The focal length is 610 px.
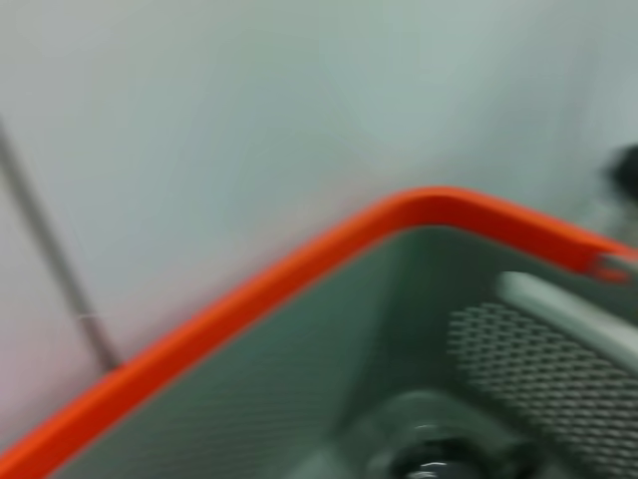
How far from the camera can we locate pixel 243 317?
32.1 cm

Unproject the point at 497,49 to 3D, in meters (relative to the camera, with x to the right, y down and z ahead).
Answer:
(0.118, -0.123, 0.389)

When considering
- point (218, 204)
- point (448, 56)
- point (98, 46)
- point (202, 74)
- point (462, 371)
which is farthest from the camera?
point (462, 371)

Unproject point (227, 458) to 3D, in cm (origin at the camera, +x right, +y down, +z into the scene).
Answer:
(-5.1, 13.1, 37.2)

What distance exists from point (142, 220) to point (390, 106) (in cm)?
15.8

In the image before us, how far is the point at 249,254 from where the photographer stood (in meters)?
0.339

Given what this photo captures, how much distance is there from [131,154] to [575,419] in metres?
0.320

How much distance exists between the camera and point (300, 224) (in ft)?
1.158

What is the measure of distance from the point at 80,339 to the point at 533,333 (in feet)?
0.872

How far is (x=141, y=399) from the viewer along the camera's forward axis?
0.300m

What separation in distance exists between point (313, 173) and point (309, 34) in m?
0.077

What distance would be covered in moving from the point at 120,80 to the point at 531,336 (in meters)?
0.286

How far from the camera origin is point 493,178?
46.3 cm

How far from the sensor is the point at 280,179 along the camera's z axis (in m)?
0.327

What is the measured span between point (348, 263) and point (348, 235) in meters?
0.019

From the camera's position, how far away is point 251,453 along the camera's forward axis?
0.387 meters

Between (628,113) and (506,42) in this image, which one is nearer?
(506,42)

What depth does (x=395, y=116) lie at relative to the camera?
1.182 feet

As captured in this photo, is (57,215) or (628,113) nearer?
(57,215)

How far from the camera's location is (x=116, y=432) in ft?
0.983

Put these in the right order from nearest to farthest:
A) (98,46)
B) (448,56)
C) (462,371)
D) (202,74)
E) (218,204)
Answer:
(98,46)
(202,74)
(218,204)
(448,56)
(462,371)

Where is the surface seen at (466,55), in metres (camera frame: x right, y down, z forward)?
(0.094, -0.115, 0.372)
